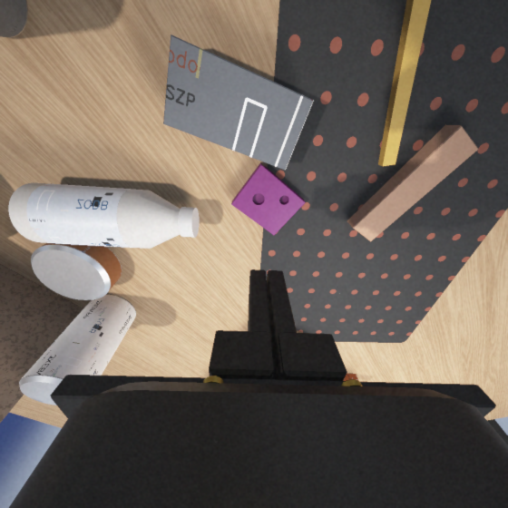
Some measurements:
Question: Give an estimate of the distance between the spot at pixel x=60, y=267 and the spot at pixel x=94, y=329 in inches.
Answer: 3 inches

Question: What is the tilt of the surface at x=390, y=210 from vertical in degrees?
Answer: 90°

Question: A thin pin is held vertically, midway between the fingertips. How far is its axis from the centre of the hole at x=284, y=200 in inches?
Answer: 1 inch

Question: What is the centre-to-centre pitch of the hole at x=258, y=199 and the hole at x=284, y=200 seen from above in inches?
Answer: 1 inch

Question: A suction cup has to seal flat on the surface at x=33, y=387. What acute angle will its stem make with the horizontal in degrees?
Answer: 90°

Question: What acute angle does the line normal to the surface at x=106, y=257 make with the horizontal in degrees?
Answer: 0°

